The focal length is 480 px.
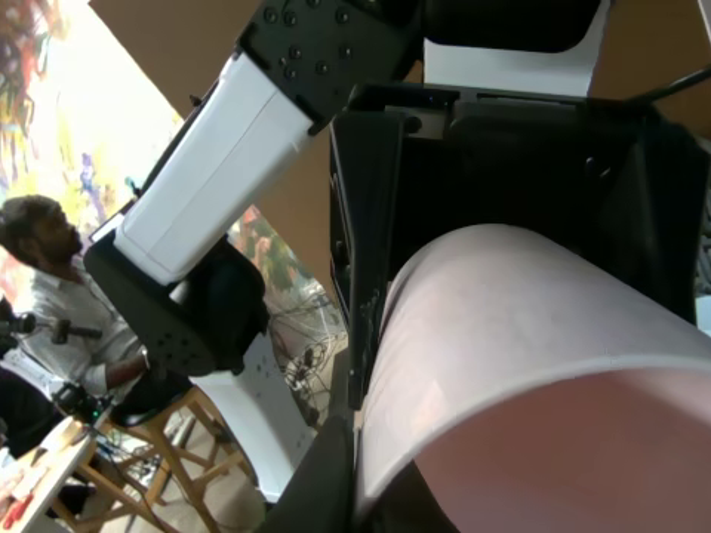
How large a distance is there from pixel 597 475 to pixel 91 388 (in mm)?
1550

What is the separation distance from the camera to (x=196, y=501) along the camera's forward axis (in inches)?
71.06

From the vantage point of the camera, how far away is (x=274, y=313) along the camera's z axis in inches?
102.21

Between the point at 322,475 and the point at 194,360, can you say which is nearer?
the point at 322,475

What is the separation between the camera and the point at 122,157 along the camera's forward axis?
2.20 metres

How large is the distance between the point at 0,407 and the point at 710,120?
2091 millimetres

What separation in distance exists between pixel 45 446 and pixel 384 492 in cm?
176.9

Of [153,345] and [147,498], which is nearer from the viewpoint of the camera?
[153,345]

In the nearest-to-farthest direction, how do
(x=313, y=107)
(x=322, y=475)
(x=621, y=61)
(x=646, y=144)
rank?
1. (x=322, y=475)
2. (x=646, y=144)
3. (x=313, y=107)
4. (x=621, y=61)

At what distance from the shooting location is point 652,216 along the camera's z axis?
12.4cm

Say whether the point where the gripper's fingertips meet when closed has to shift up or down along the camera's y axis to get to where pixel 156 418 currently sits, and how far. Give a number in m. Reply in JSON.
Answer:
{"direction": "down", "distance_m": 0.453}

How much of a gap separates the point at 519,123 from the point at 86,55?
2374 mm

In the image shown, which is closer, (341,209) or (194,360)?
(341,209)

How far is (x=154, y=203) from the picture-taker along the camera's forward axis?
0.30 metres

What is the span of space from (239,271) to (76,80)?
215.2cm

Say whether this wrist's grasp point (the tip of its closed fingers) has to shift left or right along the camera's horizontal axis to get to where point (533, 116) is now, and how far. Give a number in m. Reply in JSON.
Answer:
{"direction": "right", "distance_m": 0.052}

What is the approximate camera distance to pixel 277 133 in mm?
247

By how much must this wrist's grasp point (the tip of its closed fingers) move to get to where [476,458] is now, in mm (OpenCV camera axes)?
(28, 10, 16)

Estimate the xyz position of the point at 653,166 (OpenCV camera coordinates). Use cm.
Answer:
(8.1, -2.7, 12.9)

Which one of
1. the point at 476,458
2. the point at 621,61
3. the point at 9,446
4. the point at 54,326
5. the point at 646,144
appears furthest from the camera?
the point at 9,446

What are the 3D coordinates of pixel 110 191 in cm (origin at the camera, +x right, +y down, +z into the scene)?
(-115.9, -35.4, 226.5)

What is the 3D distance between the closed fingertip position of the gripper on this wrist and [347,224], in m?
0.06

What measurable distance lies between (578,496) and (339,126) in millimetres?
112

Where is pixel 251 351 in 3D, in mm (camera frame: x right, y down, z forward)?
(-88, 72, 408)

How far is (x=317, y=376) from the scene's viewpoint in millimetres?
2343

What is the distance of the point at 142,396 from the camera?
1.51 metres

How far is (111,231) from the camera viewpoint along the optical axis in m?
0.34
